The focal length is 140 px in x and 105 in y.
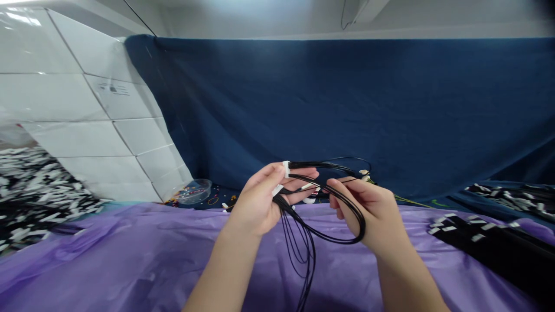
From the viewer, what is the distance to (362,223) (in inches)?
5.38

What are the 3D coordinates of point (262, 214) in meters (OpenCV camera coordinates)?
(-0.024, 0.095, 0.163)

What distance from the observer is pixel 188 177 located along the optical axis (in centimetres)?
64.4

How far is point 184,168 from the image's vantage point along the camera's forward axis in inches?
24.24

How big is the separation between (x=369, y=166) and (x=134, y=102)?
0.835 metres

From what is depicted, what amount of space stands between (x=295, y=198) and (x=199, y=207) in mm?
460

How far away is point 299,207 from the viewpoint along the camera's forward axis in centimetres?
46.2

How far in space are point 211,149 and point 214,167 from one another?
98 millimetres

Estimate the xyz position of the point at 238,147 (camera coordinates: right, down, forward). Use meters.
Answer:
(-0.170, -0.038, 0.525)

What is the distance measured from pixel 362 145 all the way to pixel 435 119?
0.777 feet

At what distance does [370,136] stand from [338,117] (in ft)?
0.499

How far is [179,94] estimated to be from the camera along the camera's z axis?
438 millimetres

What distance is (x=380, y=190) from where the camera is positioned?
0.153 metres

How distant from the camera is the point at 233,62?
1.285 feet

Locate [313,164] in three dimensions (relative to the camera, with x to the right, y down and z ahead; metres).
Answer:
(0.042, 0.018, 0.186)

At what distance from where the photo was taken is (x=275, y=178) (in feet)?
0.587

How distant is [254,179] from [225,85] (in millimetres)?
425

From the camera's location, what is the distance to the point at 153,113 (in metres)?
0.459
